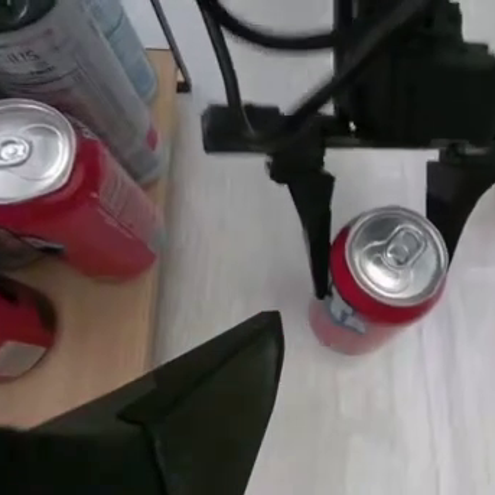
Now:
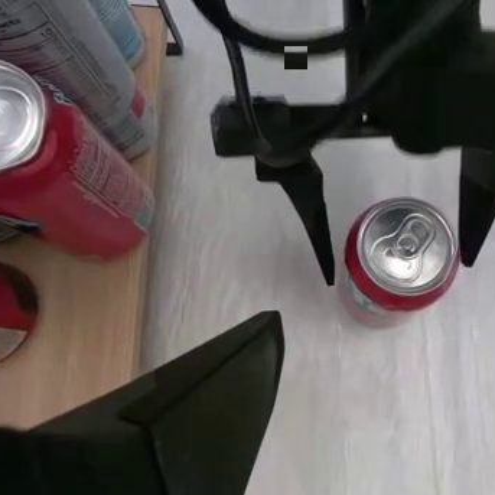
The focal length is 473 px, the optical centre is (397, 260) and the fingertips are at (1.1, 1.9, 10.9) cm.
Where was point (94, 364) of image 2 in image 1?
[106, 380]
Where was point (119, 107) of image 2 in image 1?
[135, 140]
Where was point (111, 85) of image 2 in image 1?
[129, 121]
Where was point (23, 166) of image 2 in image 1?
[55, 193]
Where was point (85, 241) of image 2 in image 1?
[103, 262]
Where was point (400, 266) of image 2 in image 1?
[390, 276]
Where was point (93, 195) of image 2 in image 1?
[112, 219]
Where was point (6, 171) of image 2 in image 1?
[39, 197]
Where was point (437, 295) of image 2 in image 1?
[429, 306]
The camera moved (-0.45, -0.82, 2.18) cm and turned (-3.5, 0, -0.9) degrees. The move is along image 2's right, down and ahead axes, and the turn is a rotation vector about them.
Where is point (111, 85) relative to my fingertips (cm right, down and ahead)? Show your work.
Same point in image 1: (129, 121)
Lens distortion: small
With the camera's turn undone = (129, 121) rotated by (3.5, 0, 0.9) degrees = (126, 85)
Shift in x = 126 - 111 = 15 px
Pixels from centre = 126 - 397 = -271 px
Depth = (focal length * move right - pixels from centre * move ahead) / shift = (473 * (-0.45) - (-271) * 2.18) / 15 = (-212.85 - (-590.78)) / 15 = 377.93 / 15 = 25.2 cm
Right of the camera ≈ -15.4 cm
Down from the camera ≈ -9.4 cm
Offset = (right, down, depth) - fingertips = (-15.4, -9.4, 25.2) - (1.1, 1.9, 10.9) = (-16.5, -11.3, 14.3) cm
Would closing now pinch that exact spot? no
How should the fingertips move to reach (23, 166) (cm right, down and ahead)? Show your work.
Same point in image 1: (55, 193)
Lens distortion: small
With the camera's turn undone = (55, 193) rotated by (3.5, 0, 0.9) degrees = (53, 158)
Shift in x = 53 - 23 = 30 px
Pixels from centre = 53 - 397 = -344 px
Depth = (focal length * move right - pixels from centre * move ahead) / shift = (473 * (-0.45) - (-344) * 2.18) / 30 = (-212.85 - (-749.92)) / 30 = 537.07 / 30 = 17.9 cm
Right of the camera ≈ -14.3 cm
Down from the camera ≈ -3.6 cm
Offset = (right, down, depth) - fingertips = (-14.3, -3.6, 17.9) - (1.1, 1.9, 10.9) = (-15.4, -5.5, 7.0) cm
Would closing now pinch that exact spot? no
